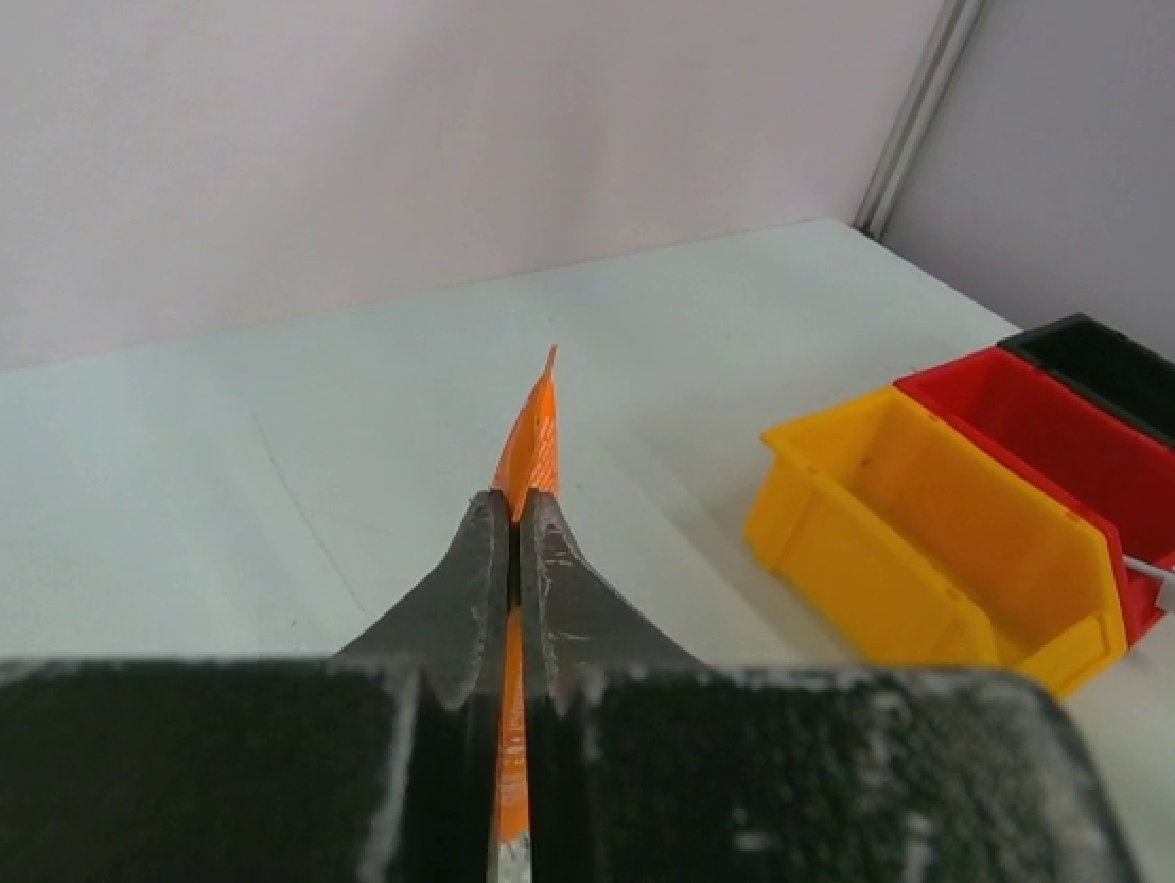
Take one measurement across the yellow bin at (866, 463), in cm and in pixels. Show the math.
Real size ≈ 19.8 cm
Edges: (764, 439), (1094, 671)
Size in pixels = √((1094 − 764)² + (671 − 439)²) = 403 px
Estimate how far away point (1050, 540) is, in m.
0.44
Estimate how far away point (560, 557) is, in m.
0.11
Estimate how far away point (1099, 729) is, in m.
0.43
